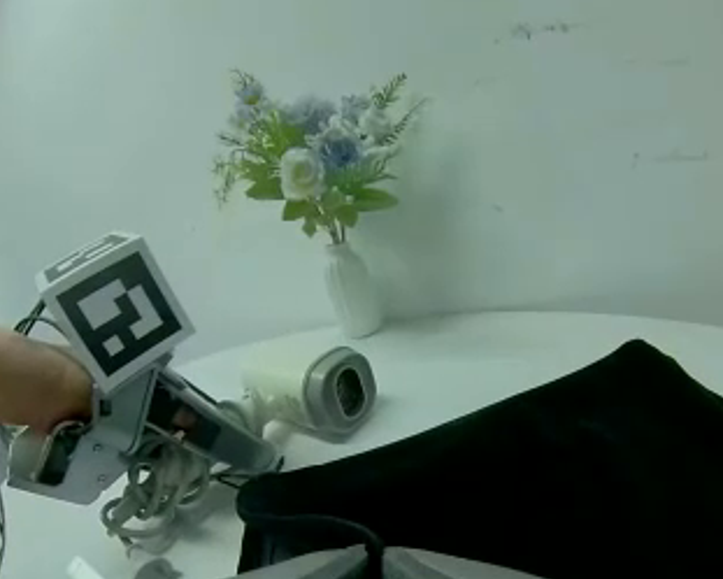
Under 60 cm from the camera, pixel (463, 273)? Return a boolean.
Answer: True
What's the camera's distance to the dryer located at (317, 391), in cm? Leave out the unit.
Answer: 27.2
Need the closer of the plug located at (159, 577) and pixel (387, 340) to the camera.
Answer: plug located at (159, 577)
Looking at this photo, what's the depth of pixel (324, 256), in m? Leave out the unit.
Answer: 0.479
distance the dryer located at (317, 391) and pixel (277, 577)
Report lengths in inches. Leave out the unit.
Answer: 7.8
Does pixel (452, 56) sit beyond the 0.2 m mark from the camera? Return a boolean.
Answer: True
